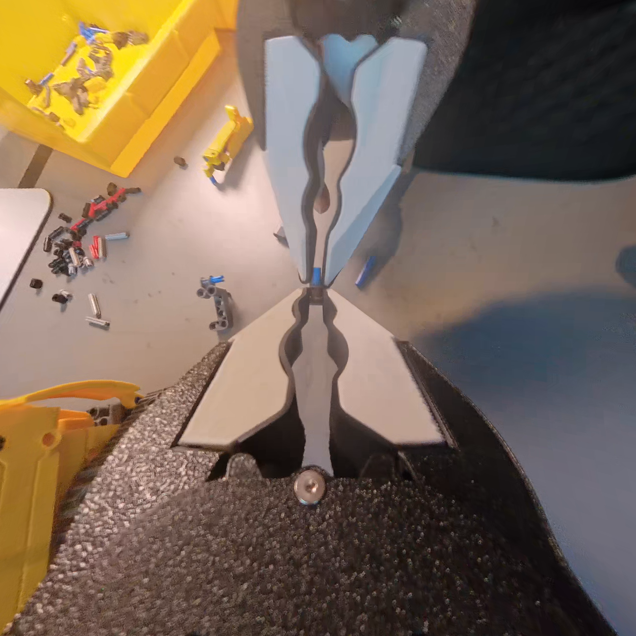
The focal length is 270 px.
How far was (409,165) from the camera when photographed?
203 mm

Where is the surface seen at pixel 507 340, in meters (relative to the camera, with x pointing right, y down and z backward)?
(0.112, 0.013, -0.158)

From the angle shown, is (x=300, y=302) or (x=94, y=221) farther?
(x=94, y=221)

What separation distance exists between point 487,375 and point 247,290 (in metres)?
0.17

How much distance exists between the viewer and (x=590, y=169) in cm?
16.5

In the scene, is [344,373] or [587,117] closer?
[344,373]

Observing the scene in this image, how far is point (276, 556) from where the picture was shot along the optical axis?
43 mm

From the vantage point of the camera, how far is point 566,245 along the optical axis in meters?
0.16

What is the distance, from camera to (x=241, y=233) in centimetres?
22.5

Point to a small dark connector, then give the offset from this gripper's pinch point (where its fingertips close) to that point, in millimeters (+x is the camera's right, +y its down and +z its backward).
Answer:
(315, 296), offset (-1, 3, 9)

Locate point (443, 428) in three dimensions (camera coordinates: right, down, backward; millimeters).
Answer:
(32, 28, -67)

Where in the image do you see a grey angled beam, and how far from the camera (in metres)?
[217,302], 0.197 metres

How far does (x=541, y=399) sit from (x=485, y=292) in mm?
66

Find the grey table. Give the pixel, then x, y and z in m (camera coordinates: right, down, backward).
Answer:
[482,240], at (0.109, -0.051, -0.177)

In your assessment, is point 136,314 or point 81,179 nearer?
point 136,314

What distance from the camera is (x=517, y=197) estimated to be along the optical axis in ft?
0.59

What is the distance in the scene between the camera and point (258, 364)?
3.41 inches

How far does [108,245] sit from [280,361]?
26.8 cm

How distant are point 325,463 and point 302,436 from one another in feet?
0.07

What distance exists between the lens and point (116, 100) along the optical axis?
23.0cm
